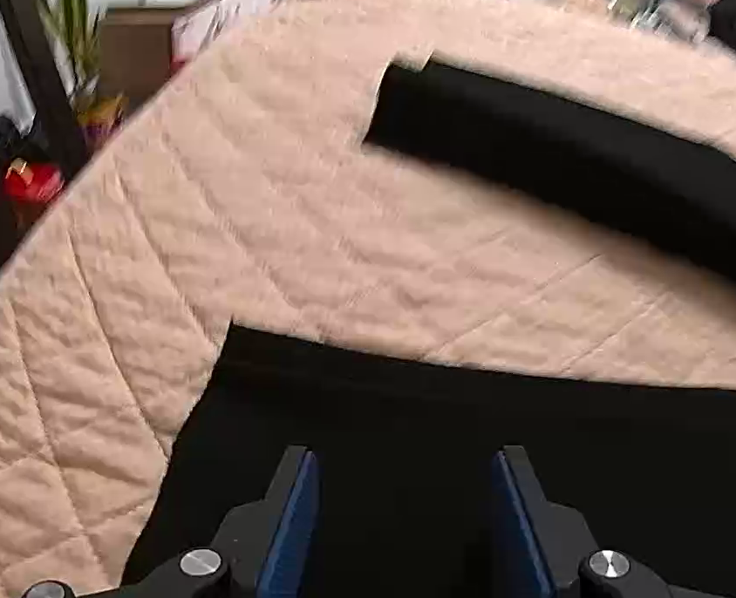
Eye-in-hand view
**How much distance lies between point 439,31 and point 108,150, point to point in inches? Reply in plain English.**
The straight-line distance between point 439,31 and point 108,150 is 11.0 in.

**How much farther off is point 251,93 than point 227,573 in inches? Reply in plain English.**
Relative to point 227,573, point 251,93 is further back by 8.1 in.

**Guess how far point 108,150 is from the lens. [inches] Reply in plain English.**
In this image, the depth of point 108,150 is roughly 8.9 in.

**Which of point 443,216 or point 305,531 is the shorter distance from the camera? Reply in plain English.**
Looking at point 443,216 and point 305,531, what sits nearer the lens is point 305,531.

